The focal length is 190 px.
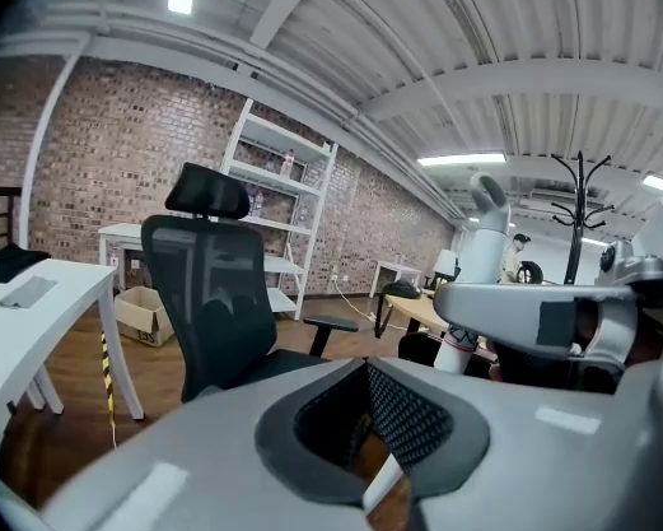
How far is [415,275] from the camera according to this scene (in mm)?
3705

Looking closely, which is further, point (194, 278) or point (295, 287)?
point (295, 287)

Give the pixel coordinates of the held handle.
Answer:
(489, 206)

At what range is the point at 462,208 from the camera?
179.23 inches

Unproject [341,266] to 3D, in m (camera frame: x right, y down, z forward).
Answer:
(0.162, 0.020, 3.099)

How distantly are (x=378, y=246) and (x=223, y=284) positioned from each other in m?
3.183

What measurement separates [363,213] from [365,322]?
1.781m

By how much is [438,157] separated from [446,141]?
2.664ft

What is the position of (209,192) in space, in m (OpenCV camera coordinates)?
(-0.460, -0.267, 0.649)

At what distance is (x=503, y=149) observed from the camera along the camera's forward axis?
6.313 feet

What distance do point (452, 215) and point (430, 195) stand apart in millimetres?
1402

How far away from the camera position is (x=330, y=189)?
2.657 meters

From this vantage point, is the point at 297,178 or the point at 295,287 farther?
the point at 295,287

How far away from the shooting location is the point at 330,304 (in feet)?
9.333

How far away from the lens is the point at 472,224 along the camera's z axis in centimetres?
444.0

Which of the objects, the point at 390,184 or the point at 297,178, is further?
the point at 390,184

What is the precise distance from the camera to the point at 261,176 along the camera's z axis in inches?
64.04

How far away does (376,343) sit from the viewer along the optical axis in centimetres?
194.9
